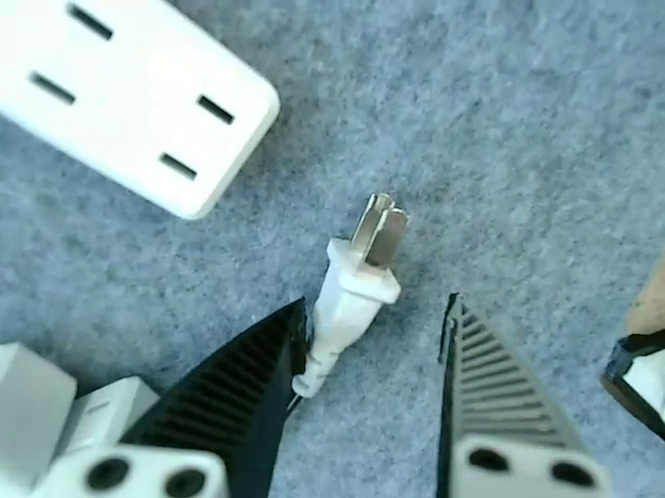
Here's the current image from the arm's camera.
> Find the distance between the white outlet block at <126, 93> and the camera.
About 78 mm from the camera.
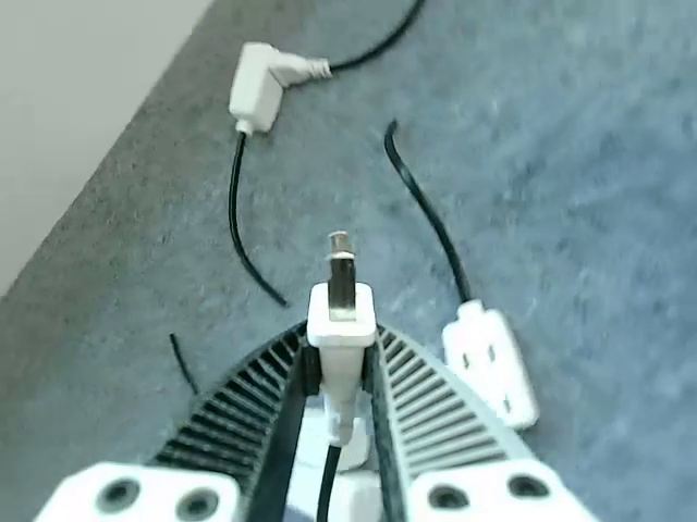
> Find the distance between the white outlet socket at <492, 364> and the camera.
About 209 mm from the camera.
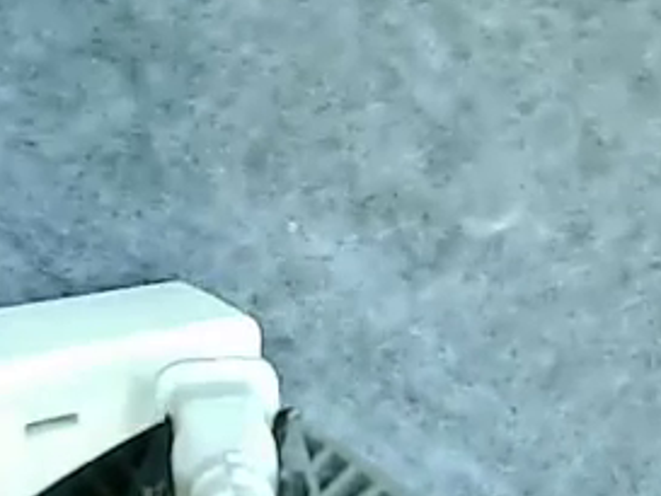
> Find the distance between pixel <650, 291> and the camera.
About 171 mm from the camera.
